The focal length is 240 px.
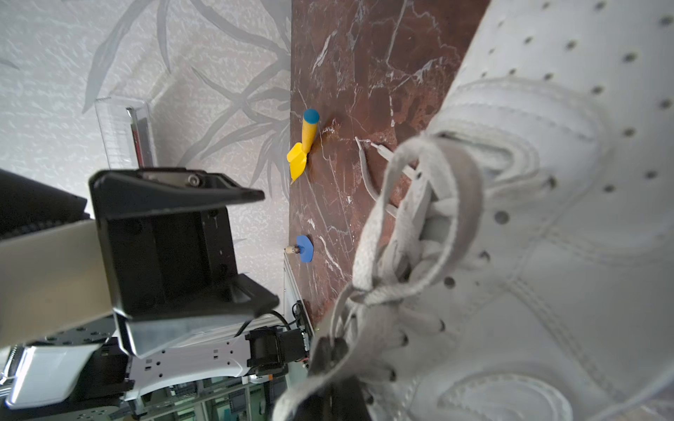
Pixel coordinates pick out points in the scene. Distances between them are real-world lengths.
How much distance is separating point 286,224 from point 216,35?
1.650 ft

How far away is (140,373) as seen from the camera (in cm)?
37.9

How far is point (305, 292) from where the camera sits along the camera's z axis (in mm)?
591

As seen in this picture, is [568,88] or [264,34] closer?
[568,88]

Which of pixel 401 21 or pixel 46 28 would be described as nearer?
pixel 401 21

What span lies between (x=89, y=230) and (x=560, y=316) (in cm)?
20.6

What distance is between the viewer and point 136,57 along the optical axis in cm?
51.7

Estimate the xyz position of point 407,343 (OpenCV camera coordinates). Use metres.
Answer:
(0.029, 0.045, 0.088)

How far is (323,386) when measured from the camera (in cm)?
6.8

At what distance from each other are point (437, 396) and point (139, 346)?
139 millimetres

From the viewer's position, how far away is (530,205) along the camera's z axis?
0.069 metres

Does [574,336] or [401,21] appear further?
[401,21]

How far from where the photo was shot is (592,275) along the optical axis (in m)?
0.068

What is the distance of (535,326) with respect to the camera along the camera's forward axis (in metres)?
0.076

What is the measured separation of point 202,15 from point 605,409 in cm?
74.7

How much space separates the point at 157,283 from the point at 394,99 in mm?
224

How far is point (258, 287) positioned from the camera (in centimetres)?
13.4

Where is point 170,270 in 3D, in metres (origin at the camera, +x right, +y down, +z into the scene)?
(-0.099, 0.034, 0.148)

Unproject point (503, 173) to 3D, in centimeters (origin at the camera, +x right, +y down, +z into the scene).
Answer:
(5.2, -1.1, 7.1)

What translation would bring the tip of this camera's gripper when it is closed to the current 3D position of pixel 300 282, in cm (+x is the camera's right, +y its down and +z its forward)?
(-7.4, 12.5, 54.1)

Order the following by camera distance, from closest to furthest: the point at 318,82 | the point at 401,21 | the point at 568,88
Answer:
1. the point at 568,88
2. the point at 401,21
3. the point at 318,82

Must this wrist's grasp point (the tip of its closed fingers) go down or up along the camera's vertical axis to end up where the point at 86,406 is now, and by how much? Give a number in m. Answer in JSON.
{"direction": "down", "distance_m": 0.199}

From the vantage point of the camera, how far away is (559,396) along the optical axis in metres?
0.078

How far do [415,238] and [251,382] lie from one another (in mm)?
593

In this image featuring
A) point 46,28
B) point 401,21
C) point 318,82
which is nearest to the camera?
point 401,21

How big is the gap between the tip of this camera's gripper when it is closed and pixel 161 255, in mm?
116

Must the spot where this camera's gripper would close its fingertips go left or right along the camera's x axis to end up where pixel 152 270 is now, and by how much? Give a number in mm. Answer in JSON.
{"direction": "left", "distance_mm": 98}
